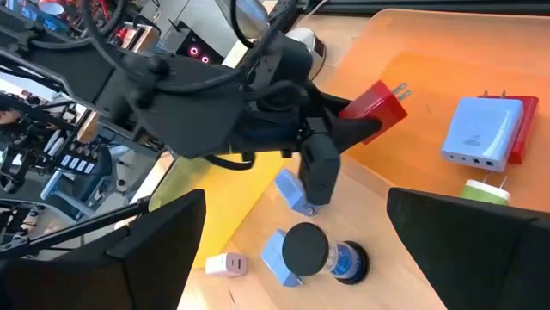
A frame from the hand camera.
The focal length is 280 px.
A vertical partition drawn in the image halfway between the red charger block at column 529, row 102 and the red plug block at column 376, row 103 splits the picture in two. Which part holds the red plug block at column 376, row 103: right or left? Answer in JSON.
=> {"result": "left"}
Always grabbing the rightmost remaining item in view, which of the red plug block at column 376, row 103 or the red charger block at column 529, row 102 gets picked second? Answer in JSON.
=> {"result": "the red plug block"}
